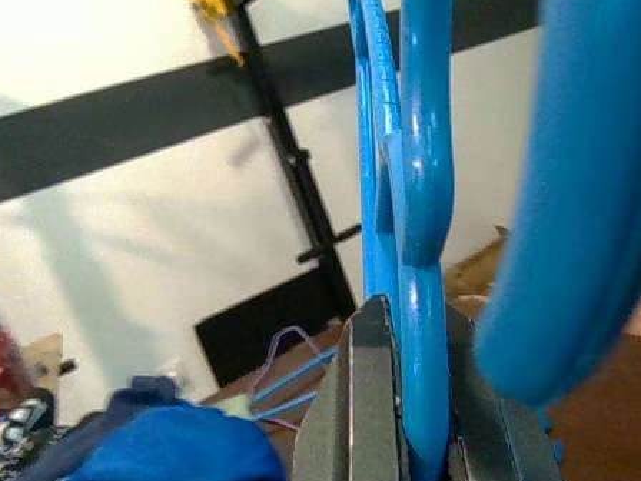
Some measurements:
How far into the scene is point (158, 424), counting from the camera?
Around 368 mm.

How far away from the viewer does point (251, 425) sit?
Around 372 mm.

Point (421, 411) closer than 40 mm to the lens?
No.

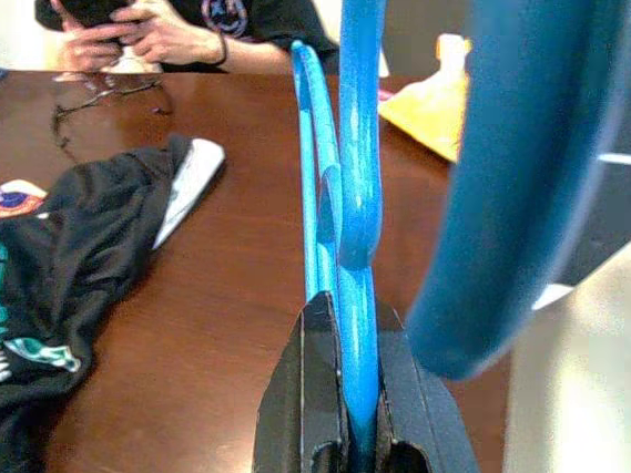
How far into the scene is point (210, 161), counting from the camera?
Around 419 mm.

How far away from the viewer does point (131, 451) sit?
Around 235 mm.

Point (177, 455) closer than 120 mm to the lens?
No.

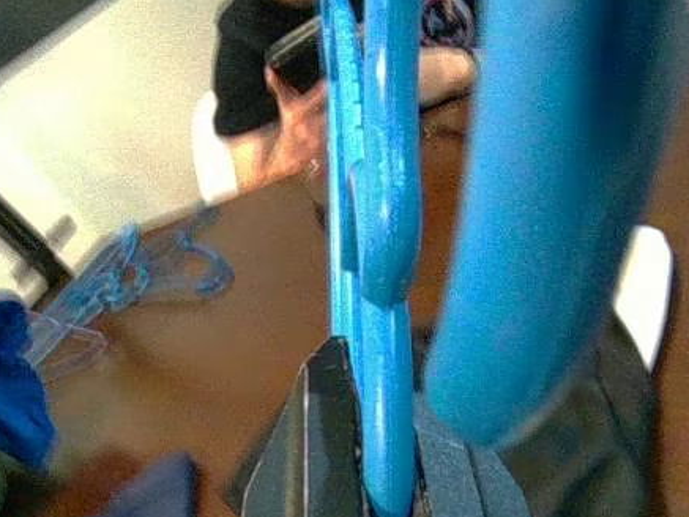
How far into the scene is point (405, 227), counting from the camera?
Around 65 mm.

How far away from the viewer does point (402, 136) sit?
Around 65 mm.

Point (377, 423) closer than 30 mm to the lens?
No.

